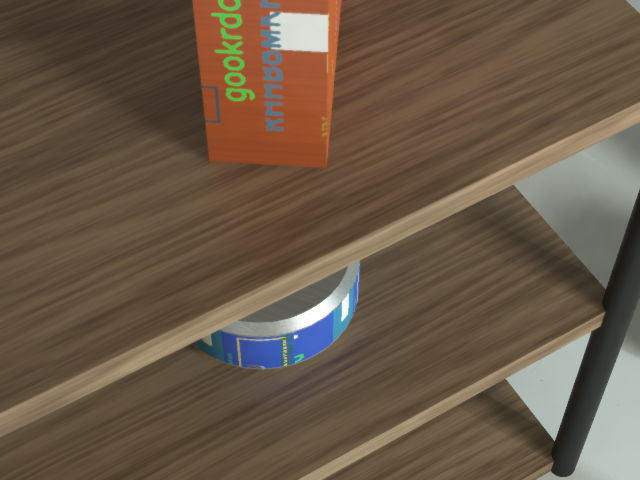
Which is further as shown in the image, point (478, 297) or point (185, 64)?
point (478, 297)

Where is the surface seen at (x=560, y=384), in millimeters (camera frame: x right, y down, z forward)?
(139, 83, 721)

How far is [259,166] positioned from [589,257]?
407mm

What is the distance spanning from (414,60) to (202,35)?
0.102m

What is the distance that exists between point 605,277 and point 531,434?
0.128 m

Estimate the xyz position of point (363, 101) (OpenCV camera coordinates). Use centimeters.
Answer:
(1.5, -4.8, 43.2)

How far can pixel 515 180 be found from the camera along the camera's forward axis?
0.425 metres

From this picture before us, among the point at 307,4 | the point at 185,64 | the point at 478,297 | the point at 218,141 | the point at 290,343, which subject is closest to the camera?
the point at 307,4

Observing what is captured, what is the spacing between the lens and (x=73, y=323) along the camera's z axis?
378 millimetres

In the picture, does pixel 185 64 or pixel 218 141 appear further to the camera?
pixel 185 64

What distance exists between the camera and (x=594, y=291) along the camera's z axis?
0.565m

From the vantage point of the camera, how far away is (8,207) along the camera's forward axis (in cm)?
40.4

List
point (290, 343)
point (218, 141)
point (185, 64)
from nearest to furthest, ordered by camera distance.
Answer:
point (218, 141), point (185, 64), point (290, 343)

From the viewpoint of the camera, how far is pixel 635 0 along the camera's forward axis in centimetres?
91.0

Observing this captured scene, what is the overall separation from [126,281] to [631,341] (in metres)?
0.430

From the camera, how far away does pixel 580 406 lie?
62.4cm

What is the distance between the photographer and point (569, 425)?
643mm

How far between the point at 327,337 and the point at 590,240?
0.300 metres

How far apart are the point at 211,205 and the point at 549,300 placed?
8.38 inches

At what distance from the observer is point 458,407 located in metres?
0.698

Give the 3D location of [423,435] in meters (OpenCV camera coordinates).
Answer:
(0.057, 0.107, 0.688)

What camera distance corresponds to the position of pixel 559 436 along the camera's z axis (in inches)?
25.99
